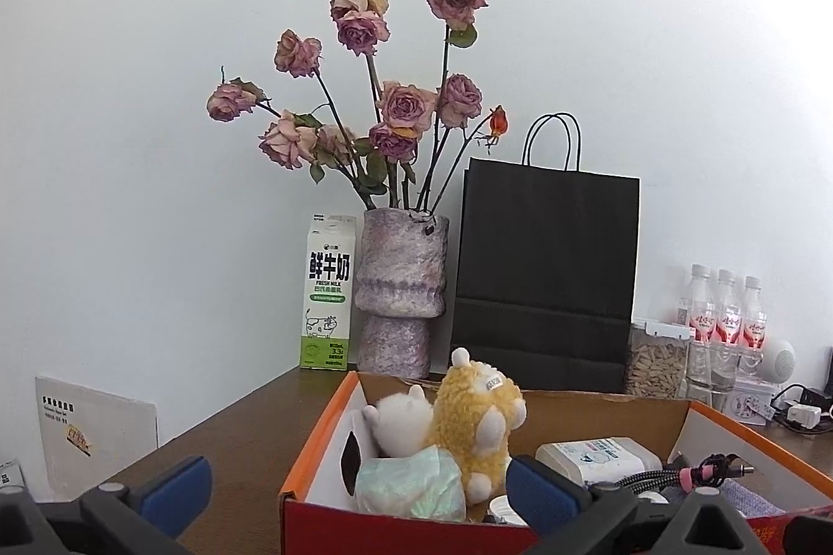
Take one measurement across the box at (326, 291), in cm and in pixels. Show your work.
Physical span ≈ 6.9 cm
Opposite edges: (304, 290), (351, 293)
Apparent span = √((351 − 304)² + (293 − 290)²) = 47 px
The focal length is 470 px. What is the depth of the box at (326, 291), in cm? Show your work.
Depth = focal length × physical span / apparent span = 470 × 6.9 / 47 = 69.0 cm
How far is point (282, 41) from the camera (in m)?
0.529
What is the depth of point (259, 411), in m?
0.493
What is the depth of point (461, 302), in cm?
62.7
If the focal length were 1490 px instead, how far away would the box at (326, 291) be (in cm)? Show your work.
Depth = focal length × physical span / apparent span = 1490 × 6.9 / 47 = 218.7 cm
